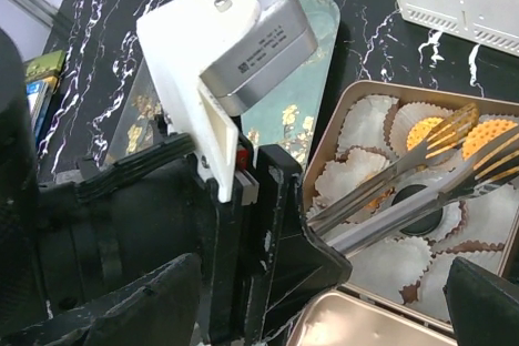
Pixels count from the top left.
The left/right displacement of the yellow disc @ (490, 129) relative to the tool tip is 0.13 meters to the right.
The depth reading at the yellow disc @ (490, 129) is 0.33 meters.
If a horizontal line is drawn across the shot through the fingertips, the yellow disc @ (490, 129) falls above it.
